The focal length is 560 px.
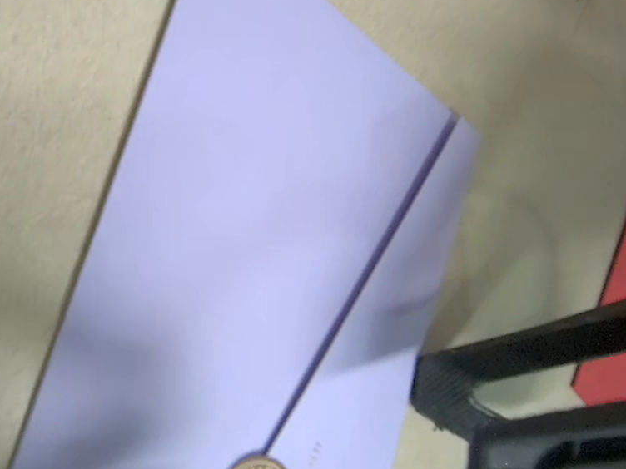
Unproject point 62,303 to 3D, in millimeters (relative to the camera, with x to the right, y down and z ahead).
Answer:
(-45, 12, 93)

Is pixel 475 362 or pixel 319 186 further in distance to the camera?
pixel 475 362

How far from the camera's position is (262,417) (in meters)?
0.133

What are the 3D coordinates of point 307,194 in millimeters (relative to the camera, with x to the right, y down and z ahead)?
(-3, -9, 136)

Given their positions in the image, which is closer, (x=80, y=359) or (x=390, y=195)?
(x=80, y=359)

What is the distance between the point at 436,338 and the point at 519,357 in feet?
0.066

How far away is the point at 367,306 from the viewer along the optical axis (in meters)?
0.158

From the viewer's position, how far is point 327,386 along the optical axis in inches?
5.87

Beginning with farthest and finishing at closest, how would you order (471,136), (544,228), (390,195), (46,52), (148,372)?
(544,228), (471,136), (390,195), (148,372), (46,52)

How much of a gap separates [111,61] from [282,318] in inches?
2.69

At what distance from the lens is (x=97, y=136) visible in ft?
0.311

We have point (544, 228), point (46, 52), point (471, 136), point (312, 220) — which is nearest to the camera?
point (46, 52)

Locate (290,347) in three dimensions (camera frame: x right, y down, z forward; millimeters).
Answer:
(-7, 25, 138)

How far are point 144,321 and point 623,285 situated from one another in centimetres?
22.7

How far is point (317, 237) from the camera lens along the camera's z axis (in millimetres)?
140

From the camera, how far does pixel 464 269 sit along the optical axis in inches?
7.49

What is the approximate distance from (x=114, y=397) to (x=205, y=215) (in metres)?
0.039

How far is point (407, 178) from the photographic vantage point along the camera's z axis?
164mm

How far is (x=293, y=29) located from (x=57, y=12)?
0.056 m

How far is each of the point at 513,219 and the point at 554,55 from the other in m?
0.054

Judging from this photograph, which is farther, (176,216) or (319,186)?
(319,186)

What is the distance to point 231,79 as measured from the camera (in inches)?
4.57

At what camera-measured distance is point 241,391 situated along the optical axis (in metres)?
0.128
